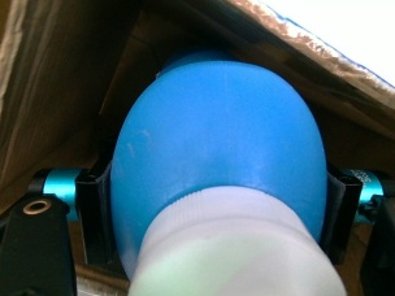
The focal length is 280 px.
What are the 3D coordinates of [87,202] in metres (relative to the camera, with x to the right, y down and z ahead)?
(-0.031, 0.016, 0.078)

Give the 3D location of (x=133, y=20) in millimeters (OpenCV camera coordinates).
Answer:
(-47, -93, 201)

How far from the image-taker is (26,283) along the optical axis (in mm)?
49

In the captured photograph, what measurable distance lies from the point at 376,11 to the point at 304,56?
0.20 metres

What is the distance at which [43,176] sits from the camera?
0.08 m

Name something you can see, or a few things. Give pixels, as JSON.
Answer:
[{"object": "blue bottle", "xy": [217, 140]}]

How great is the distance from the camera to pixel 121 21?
170 mm

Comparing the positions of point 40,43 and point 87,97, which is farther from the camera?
point 87,97

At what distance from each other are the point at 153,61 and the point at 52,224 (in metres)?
0.18

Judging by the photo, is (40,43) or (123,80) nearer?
(40,43)

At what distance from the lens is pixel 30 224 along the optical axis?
6.3cm

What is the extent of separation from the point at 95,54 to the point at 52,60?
0.182ft

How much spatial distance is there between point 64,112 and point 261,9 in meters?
0.11

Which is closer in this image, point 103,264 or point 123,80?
point 103,264

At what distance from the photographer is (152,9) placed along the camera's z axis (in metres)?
0.21

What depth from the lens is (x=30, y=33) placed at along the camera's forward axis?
72 mm

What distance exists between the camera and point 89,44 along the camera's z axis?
128 millimetres

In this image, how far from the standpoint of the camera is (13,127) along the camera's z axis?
0.295 ft
